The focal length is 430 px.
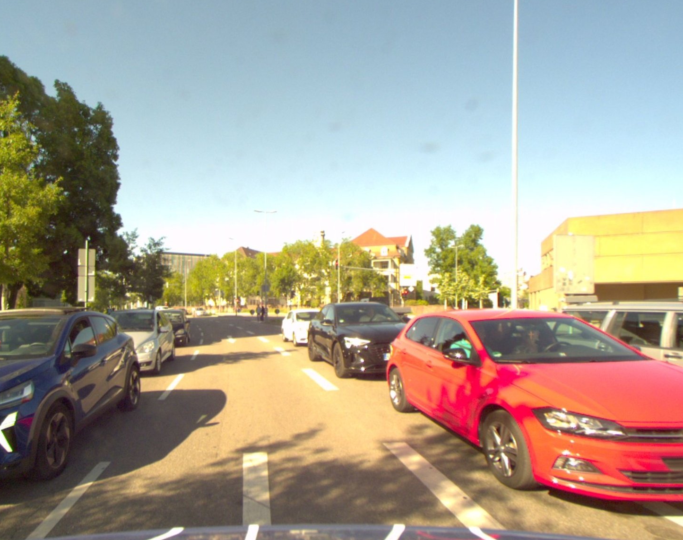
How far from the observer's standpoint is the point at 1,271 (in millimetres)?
7947

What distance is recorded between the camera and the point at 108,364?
501cm

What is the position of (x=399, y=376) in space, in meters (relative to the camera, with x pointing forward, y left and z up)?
(6.00, -0.71, -1.45)

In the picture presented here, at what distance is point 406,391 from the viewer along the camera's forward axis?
569 cm

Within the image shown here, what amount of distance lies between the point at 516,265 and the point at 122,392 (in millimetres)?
13166

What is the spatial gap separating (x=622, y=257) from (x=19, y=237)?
118ft

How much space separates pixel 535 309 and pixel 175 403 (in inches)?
1977

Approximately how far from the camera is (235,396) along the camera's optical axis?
7691 mm

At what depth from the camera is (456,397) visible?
4.43 meters

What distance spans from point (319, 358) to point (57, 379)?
836 centimetres

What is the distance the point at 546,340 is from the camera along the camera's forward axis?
17.7 ft

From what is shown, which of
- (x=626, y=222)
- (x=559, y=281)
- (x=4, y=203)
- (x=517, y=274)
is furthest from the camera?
(x=626, y=222)

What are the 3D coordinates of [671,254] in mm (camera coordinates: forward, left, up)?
(33176, -20571, 686)

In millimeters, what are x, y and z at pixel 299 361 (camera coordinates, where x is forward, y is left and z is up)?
(12555, 1360, -2738)

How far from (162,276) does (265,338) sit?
14.1 m

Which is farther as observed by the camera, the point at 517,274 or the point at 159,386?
the point at 517,274

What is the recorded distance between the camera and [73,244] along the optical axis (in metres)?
24.3

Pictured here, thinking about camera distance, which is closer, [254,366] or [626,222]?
[254,366]

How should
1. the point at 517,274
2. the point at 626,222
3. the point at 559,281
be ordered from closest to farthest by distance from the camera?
the point at 559,281 → the point at 517,274 → the point at 626,222

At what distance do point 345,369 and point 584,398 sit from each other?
17.3 feet

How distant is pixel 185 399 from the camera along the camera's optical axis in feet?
24.1

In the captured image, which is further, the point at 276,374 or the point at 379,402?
the point at 276,374

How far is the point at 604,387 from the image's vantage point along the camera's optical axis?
13.0 feet
